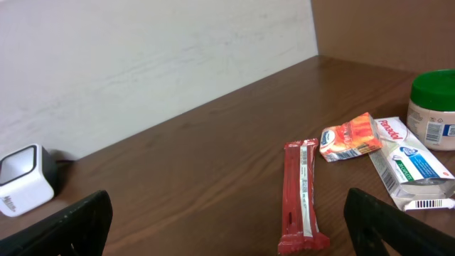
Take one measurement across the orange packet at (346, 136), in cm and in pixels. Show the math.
True span ≈ 5.0 cm
Edge pixels: (342, 124), (354, 157)
Span in pixels = √((354 - 342)² + (157 - 124)²) = 35 px
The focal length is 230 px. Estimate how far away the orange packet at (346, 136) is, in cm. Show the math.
Depth = focal length · true span / span in pixels = 230 · 5.0 / 35 = 32.9 cm
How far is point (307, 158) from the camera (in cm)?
31.5
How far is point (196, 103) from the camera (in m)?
0.62
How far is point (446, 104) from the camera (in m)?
0.26
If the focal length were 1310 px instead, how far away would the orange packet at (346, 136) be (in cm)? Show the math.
Depth = focal length · true span / span in pixels = 1310 · 5.0 / 35 = 187.1 cm
